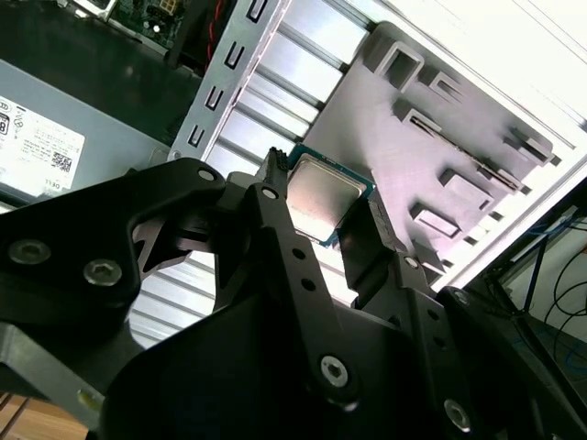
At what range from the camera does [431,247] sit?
16.73 inches

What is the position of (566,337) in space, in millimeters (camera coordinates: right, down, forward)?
(1218, 537, 1597)

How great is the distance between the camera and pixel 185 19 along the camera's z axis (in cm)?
16.5

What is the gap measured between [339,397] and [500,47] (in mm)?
354

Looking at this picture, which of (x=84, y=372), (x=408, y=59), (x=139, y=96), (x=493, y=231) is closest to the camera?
(x=84, y=372)

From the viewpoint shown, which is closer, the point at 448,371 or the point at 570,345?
the point at 448,371

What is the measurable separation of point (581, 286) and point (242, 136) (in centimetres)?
161.4

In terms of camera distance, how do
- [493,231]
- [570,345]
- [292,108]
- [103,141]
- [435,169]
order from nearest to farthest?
1. [103,141]
2. [292,108]
3. [435,169]
4. [493,231]
5. [570,345]

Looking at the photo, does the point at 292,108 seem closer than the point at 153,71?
No

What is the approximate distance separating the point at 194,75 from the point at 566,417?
0.321 meters

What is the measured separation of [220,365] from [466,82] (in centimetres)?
34.3

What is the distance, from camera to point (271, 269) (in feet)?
0.288

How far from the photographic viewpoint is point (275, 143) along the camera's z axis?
1.195ft

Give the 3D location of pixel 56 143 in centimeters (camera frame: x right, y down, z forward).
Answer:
(-13.0, -4.1, 19.9)

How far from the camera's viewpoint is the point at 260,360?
6.9 cm

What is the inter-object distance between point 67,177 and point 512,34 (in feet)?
1.178

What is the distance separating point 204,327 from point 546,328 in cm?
188.7

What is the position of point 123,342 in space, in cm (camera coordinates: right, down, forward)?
(-3.2, 2.4, 6.8)

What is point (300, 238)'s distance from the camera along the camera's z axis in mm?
98

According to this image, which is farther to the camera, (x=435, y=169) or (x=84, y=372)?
(x=435, y=169)

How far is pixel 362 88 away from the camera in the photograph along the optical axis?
33.0 cm

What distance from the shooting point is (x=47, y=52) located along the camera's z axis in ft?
0.950

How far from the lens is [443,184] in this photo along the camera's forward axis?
0.369 metres
